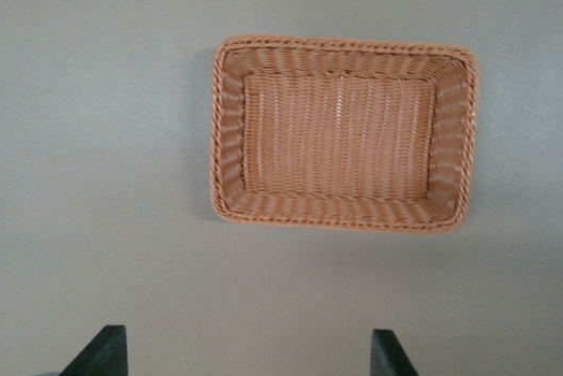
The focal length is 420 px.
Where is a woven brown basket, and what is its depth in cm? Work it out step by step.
Location: (340, 133)
Opposite edges: (212, 126), (474, 141)
Span in pixels = sqrt((474 - 212)^2 + (141 - 126)^2) = 262 px
True span ≈ 34.2 cm
Depth = focal length * true span / span in pixels = 420 * 34.2 / 262 = 54.8 cm
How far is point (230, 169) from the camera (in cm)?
58.2
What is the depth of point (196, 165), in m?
0.62
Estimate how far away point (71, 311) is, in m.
0.65
